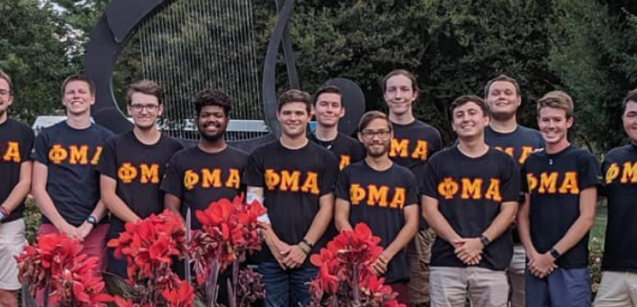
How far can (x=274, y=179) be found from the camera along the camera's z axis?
464cm

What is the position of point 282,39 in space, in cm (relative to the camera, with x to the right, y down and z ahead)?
(-37, -115, 876)

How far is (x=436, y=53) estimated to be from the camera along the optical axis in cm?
2266

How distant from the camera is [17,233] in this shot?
4.91m

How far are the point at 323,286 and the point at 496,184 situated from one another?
2.27 meters

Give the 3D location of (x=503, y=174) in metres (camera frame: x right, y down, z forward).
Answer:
(0.96, 0.11, 4.62)

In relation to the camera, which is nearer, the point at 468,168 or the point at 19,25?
the point at 468,168

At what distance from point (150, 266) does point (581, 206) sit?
9.50 ft

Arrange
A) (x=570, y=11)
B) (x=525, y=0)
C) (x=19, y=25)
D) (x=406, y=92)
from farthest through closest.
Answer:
(x=19, y=25) → (x=525, y=0) → (x=570, y=11) → (x=406, y=92)

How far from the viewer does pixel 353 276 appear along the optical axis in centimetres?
255

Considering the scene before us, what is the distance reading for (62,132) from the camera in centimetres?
506

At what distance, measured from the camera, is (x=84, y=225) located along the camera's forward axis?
4.91m

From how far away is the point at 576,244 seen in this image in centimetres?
450

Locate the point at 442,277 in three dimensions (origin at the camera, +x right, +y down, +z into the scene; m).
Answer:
(0.66, 0.66, 4.66)

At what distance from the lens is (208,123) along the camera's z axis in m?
4.64

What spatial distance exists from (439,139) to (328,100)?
77 cm

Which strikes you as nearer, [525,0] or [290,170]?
[290,170]

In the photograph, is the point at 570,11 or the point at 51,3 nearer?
the point at 570,11

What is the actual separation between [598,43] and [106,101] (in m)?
10.5

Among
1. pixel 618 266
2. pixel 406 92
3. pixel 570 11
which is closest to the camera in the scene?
pixel 618 266

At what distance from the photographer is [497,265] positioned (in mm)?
4603

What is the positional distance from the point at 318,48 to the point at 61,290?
1960cm

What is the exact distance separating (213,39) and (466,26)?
13.6 meters
